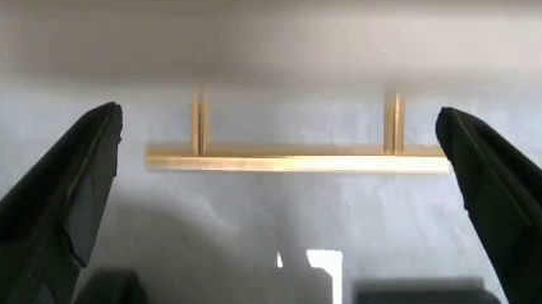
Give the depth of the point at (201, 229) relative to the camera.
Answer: 61.0 cm.
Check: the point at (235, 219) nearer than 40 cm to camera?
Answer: No.
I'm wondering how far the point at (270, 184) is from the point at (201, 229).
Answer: 11.9 cm.
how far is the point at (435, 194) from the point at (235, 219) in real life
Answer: 29.2 cm.
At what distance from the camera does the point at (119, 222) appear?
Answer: 61.3 cm.
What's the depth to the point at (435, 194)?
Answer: 62.5 cm.
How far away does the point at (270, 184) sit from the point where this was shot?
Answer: 60.8 cm.
